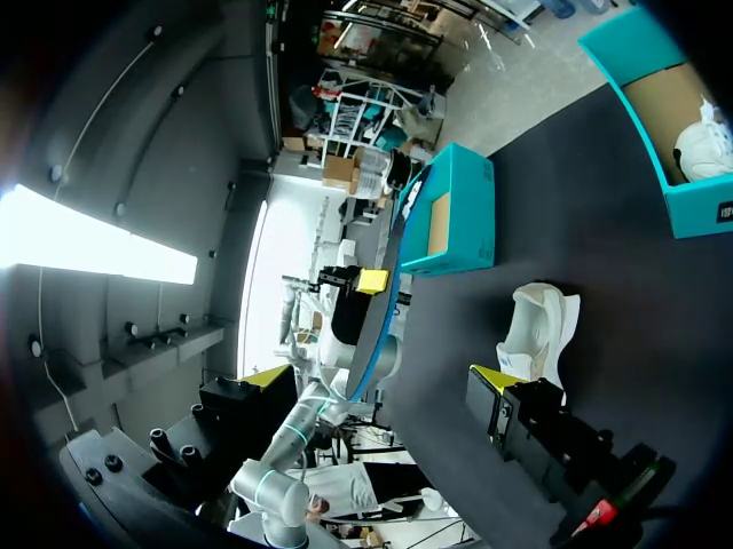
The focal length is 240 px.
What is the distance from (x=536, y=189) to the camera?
1.341 feet

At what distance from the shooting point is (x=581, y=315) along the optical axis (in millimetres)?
289

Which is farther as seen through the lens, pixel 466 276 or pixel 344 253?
pixel 344 253

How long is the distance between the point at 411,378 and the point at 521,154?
79.3 centimetres

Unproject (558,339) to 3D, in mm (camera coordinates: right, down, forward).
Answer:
(259, 85, 279)

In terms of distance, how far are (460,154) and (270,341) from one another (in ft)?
16.06

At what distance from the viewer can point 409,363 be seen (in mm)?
871

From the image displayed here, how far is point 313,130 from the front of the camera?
330.9 centimetres

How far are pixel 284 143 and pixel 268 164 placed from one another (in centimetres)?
61.5

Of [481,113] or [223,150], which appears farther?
[223,150]

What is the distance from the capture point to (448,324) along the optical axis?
677mm

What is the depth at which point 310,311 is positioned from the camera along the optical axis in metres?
4.55

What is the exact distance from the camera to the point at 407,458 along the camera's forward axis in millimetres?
2001

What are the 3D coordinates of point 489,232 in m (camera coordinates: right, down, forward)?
(0.255, -0.117, 0.527)

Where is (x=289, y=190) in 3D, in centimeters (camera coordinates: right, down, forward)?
(-203.3, -198.8, 469.5)

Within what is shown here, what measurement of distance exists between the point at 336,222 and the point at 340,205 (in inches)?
15.11

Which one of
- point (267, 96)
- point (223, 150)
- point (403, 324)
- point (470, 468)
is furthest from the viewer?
point (223, 150)

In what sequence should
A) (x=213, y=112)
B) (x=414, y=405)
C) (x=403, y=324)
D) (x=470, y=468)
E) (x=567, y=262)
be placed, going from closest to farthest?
(x=567, y=262) < (x=470, y=468) < (x=414, y=405) < (x=403, y=324) < (x=213, y=112)

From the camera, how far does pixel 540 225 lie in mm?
399

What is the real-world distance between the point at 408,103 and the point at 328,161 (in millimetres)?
1466

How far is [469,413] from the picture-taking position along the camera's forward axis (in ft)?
1.64

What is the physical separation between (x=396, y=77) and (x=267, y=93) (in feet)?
7.11
